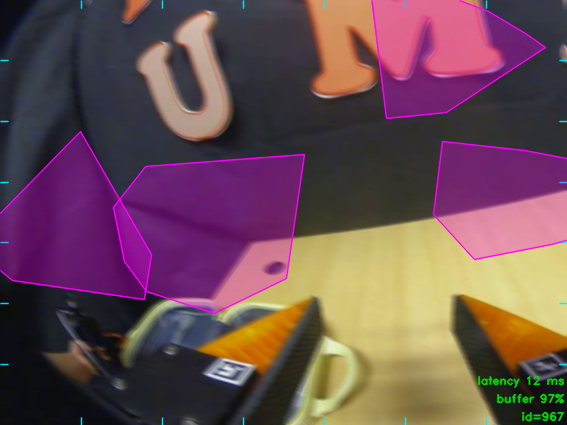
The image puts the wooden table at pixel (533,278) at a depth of 334 mm.
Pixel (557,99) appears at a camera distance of 292 mm.
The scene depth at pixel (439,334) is 354 mm.
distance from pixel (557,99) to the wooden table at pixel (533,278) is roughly 413 mm
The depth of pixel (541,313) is 272 mm.
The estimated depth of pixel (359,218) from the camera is 671 mm.
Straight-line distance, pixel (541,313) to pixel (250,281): 633 mm.
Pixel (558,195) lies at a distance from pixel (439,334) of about 536 mm.
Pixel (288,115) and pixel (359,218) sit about 332 mm from each other.
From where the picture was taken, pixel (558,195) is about 447 mm away.
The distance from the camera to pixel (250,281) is 692 mm.
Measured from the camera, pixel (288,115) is 520 mm away.
